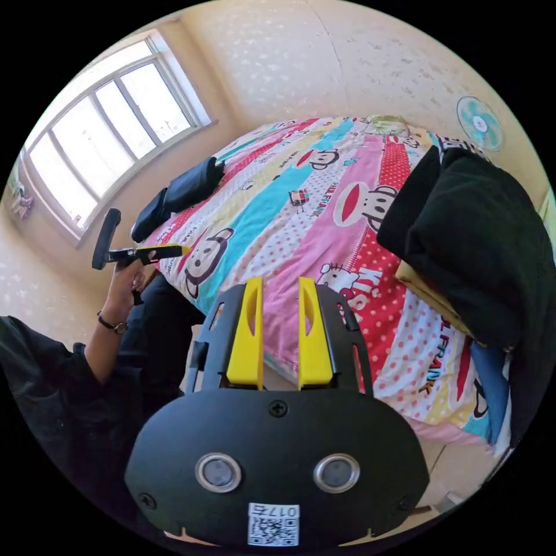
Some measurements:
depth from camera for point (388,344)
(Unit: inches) approx. 9.0 inches
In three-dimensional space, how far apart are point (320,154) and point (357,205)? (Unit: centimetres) approx. 45.8 centimetres
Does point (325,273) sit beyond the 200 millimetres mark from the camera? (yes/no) yes
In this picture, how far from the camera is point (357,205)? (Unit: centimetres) approx. 40.1 centimetres
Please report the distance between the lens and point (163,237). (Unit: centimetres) approx. 61.4 centimetres
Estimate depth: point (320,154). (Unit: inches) approx. 24.5 inches
